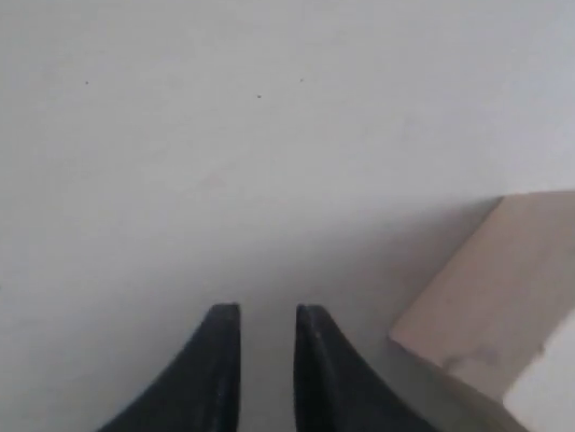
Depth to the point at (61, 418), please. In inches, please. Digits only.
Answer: 7.7
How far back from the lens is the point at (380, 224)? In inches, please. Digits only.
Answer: 8.6
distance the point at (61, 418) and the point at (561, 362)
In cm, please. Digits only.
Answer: 16.7
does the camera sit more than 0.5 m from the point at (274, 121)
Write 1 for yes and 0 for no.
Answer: 0
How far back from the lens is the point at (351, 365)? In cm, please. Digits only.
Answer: 9.1
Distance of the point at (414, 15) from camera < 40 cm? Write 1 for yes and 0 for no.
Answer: 1
